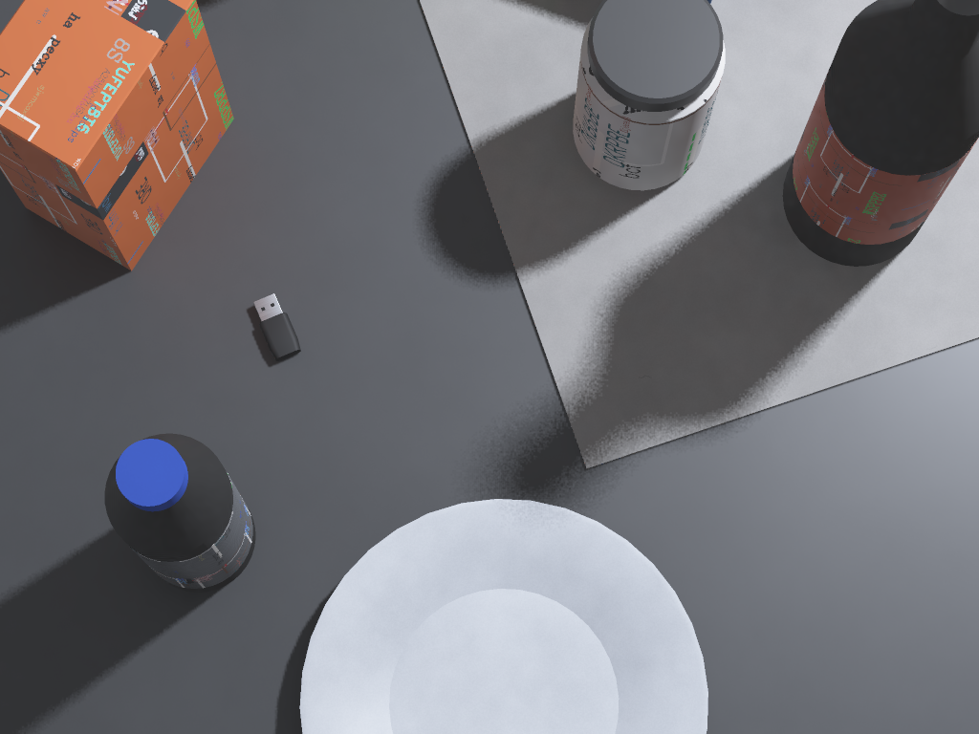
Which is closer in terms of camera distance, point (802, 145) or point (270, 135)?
point (802, 145)

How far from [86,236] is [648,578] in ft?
1.112

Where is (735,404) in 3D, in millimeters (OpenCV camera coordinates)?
(127, 20, 1154)

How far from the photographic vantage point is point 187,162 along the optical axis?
1.159 meters

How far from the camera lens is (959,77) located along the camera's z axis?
0.956 m

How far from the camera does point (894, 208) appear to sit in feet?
3.525

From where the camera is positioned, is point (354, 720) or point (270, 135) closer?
point (354, 720)

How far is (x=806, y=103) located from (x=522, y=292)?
185mm

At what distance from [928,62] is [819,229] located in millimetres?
200

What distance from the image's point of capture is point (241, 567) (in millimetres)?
1125

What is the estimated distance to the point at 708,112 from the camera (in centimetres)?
110.6

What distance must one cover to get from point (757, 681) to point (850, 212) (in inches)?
9.44

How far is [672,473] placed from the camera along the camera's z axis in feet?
3.763

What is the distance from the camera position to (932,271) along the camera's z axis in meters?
1.171

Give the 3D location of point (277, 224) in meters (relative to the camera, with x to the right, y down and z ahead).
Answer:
(-0.112, -0.076, 1.178)

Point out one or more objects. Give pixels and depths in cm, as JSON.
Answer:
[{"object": "plug", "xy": [276, 328], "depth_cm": 115.7}]

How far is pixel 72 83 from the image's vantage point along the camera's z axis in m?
1.022
